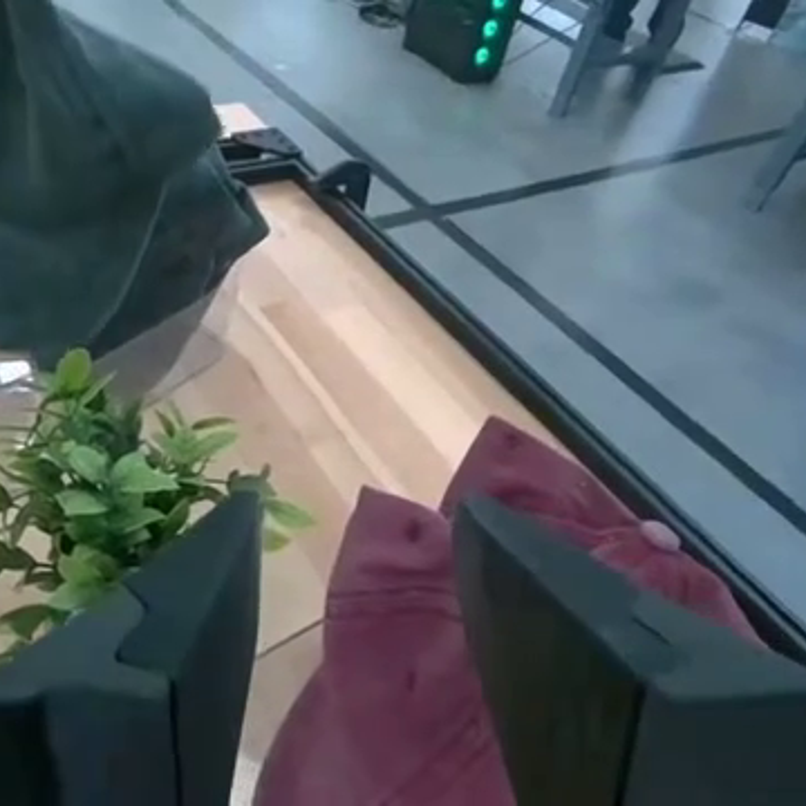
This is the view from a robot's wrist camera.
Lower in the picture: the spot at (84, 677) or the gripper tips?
the spot at (84, 677)
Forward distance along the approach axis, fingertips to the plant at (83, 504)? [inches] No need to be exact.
7
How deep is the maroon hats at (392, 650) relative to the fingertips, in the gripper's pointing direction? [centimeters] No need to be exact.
15
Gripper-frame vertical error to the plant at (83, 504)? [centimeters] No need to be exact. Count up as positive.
-9
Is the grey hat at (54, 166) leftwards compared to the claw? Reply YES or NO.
YES
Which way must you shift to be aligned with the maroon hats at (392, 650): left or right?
right
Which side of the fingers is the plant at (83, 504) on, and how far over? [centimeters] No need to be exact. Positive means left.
10
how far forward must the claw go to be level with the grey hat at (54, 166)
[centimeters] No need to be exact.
32
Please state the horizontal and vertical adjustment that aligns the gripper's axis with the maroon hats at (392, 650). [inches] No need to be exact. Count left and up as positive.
[-1, -6]
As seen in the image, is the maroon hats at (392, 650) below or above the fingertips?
below
